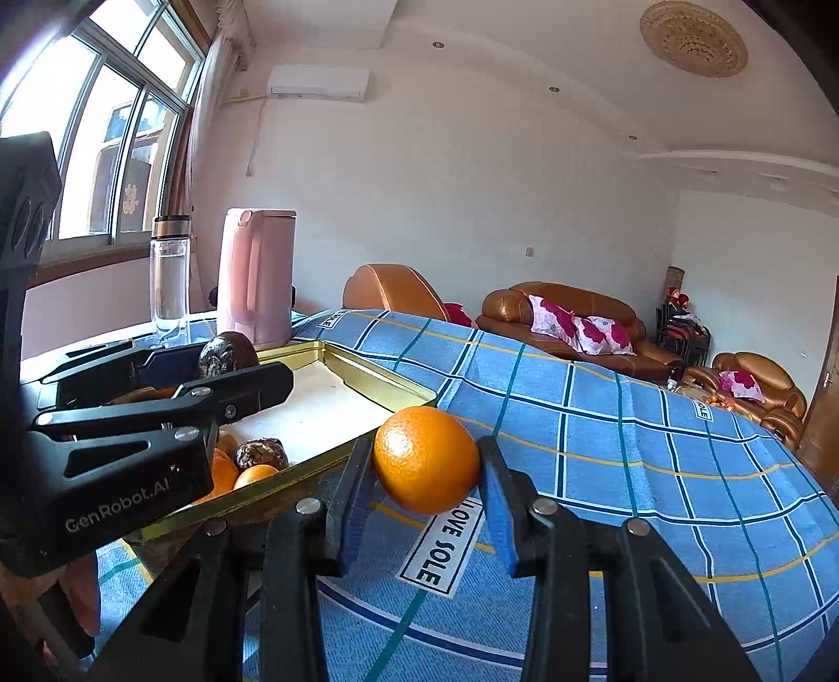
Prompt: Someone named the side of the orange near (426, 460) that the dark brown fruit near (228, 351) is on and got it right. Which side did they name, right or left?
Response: left

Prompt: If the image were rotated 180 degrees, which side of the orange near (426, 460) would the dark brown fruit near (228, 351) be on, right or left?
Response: right

